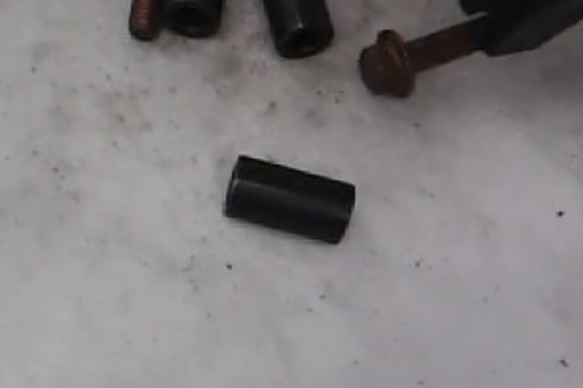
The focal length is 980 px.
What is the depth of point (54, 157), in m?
0.28
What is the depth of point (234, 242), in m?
0.28
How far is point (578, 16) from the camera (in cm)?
26.5
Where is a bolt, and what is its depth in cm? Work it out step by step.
Position in the image: (393, 62)
Endpoints: (362, 68), (470, 54)
Size in pixels = √((470 − 362)² + (68 − 54)²) = 109 px
Real size ≈ 3.1 cm
Depth = focal length × real size ÷ size in pixels = 980 × 3.1 ÷ 109 = 27.9 cm
